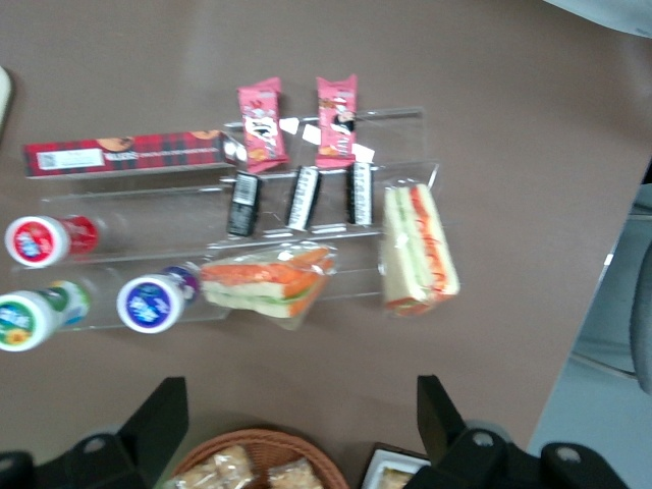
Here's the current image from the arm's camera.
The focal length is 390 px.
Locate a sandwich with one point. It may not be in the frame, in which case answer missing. (418, 250)
